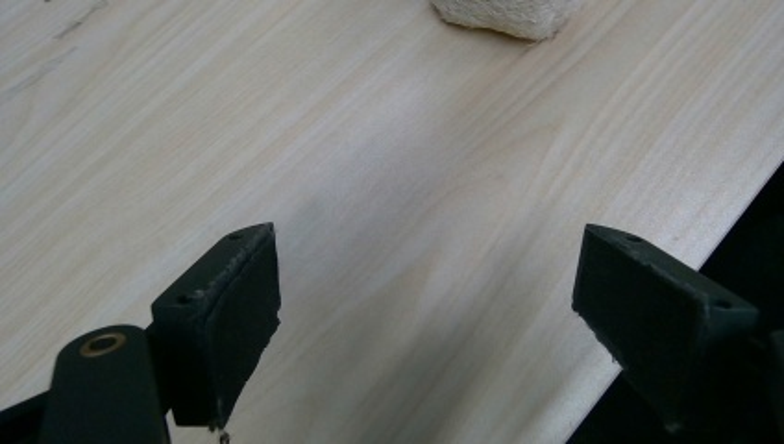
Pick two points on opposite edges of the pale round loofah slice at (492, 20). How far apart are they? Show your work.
Real size ≈ 4.9 cm
Edges: (444, 20), (566, 20)
Size in the image = 566 - 444 = 122 px
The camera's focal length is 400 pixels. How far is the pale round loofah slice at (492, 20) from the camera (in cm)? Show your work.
Depth = focal length * real size / size in the image = 400 * 4.9 / 122 = 16.1 cm
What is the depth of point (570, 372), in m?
0.129
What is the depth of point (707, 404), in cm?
6.6
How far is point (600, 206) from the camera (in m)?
0.142
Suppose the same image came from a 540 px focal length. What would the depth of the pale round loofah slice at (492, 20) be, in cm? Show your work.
Depth = focal length * real size / size in the image = 540 * 4.9 / 122 = 21.7 cm
